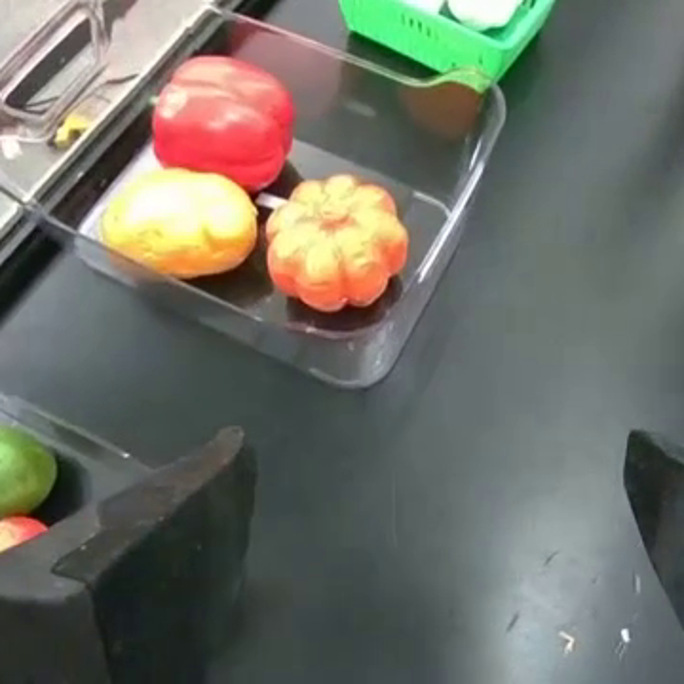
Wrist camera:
Prompt: The orange pumpkin @ (335, 230) — how wide is it in reality?
Response: About 7.9 cm.

Prompt: what is distance of the orange pumpkin @ (335, 230) to the camera
Response: About 33.6 cm.

